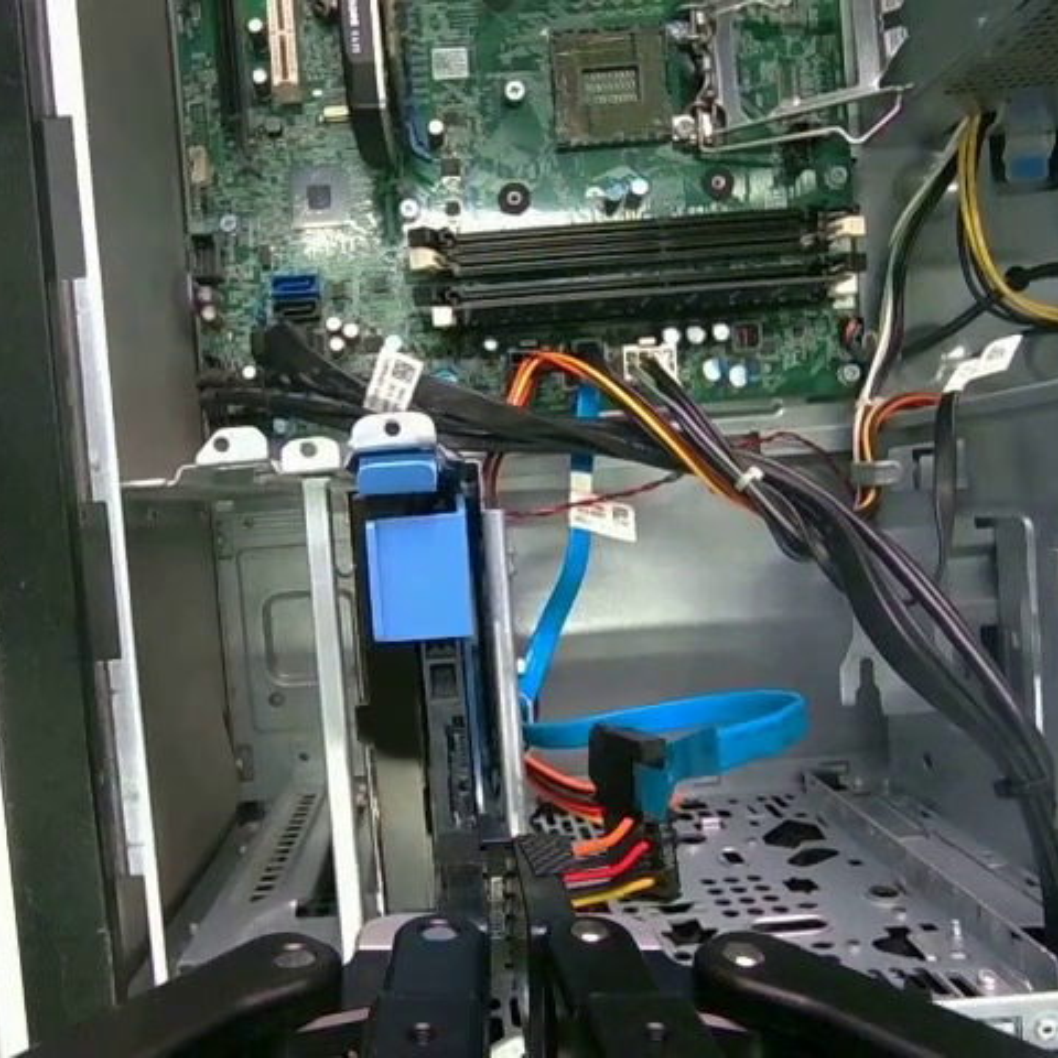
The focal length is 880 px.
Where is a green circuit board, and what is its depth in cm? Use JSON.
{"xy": [479, 60], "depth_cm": 32.3}
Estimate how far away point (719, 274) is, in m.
0.317
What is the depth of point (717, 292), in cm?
30.0
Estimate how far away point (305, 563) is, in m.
0.341
